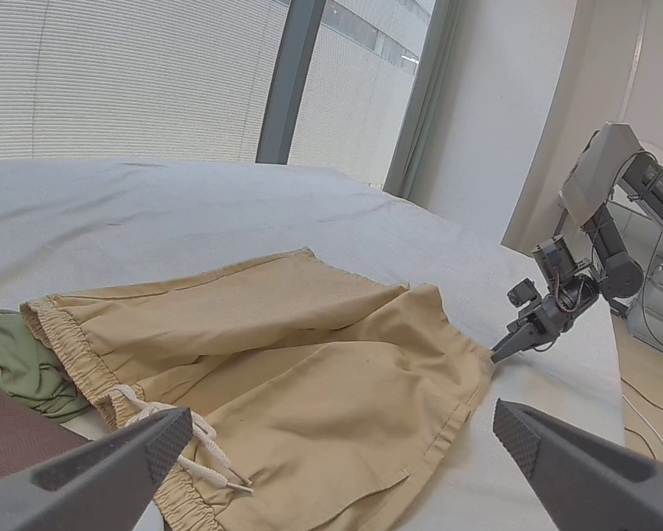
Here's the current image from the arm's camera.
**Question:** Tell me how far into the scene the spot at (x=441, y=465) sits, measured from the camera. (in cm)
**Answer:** It's 27.8 centimetres away.

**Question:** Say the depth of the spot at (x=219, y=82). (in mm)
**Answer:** 1203 millimetres from the camera.

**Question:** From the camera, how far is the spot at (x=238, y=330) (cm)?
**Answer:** Estimated at 29.0 centimetres.

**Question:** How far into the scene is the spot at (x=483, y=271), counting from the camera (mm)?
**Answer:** It's 809 millimetres away.

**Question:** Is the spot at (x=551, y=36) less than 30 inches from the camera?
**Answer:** No.

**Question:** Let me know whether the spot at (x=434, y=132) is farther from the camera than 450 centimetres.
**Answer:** No.

